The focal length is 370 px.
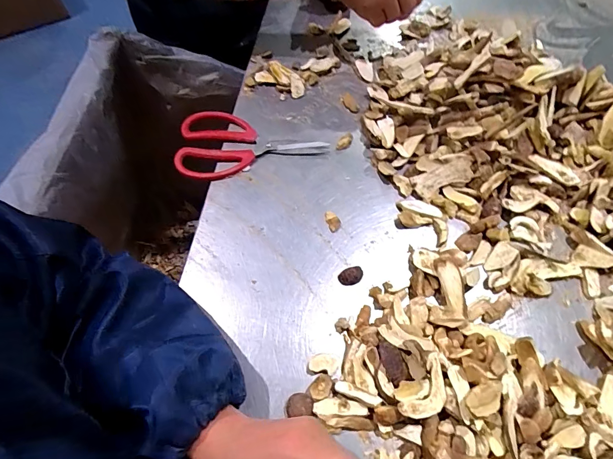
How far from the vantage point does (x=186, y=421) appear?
10.27 inches

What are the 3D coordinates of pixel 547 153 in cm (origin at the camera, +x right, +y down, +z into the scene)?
(30.3, -9.6, 46.6)

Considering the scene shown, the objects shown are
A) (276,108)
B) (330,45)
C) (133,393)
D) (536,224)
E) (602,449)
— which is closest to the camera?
(133,393)

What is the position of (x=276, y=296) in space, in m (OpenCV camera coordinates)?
(-0.031, 0.071, 0.389)

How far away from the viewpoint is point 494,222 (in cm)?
41.5

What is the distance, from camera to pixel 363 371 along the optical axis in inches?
13.28

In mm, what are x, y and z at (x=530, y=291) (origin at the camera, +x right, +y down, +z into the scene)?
(233, 65, 383)

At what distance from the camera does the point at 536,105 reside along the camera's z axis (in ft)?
1.507

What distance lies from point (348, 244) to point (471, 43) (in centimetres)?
38.2

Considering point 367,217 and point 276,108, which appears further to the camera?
point 276,108

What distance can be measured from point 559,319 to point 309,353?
259mm

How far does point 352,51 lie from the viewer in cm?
57.5

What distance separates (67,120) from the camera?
1.846 feet

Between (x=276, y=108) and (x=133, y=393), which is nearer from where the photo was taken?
(x=133, y=393)

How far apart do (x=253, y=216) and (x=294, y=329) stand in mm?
139

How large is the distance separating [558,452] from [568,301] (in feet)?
0.496

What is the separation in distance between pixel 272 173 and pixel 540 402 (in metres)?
0.359

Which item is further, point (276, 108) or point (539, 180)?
point (276, 108)

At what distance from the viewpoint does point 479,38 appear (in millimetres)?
541

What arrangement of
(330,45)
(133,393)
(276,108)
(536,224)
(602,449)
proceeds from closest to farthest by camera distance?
(133,393), (602,449), (536,224), (276,108), (330,45)

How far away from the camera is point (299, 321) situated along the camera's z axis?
1.235 ft

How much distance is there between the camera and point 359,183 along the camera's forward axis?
456 millimetres

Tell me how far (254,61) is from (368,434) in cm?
51.5
